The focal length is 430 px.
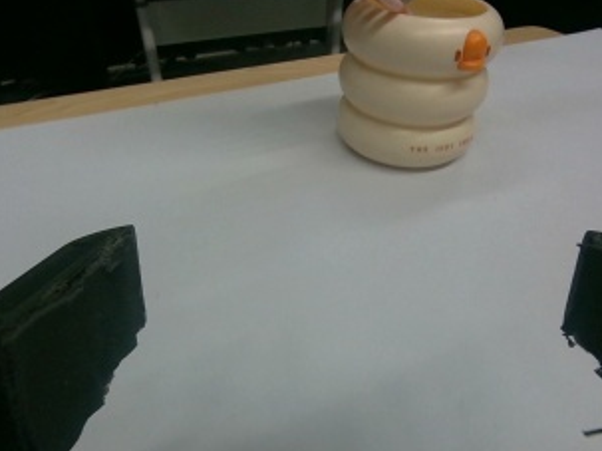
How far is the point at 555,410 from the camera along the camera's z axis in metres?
0.171

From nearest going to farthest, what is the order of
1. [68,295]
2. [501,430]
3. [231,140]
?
1. [68,295]
2. [501,430]
3. [231,140]

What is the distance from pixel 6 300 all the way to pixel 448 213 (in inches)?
9.68

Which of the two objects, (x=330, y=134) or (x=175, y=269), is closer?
(x=175, y=269)

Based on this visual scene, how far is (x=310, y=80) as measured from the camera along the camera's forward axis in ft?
1.394

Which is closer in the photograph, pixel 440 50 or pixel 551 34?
pixel 440 50

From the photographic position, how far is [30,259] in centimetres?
23.2

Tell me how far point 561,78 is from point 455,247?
1.040 ft

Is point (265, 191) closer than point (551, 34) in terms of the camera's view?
Yes

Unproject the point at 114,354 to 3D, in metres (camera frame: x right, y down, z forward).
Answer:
(-0.033, 0.023, 0.077)

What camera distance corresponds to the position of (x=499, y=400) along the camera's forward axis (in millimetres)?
174

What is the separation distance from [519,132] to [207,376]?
0.311 m

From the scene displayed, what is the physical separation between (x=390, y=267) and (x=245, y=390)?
10.0 centimetres

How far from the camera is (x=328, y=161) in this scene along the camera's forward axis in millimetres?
311

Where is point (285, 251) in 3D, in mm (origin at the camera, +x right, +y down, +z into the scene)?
(-9, 14, 240)

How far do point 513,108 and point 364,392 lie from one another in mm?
319

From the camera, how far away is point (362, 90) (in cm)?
27.9

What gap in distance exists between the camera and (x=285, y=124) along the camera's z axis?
35.4 centimetres

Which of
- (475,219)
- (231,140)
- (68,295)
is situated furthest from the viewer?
(231,140)

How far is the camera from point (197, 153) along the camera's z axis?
12.43 inches

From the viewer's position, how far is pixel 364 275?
8.93 inches

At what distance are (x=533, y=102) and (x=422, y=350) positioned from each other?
1.024ft

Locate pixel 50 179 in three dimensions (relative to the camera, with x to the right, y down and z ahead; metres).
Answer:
(-0.165, -0.030, 0.288)
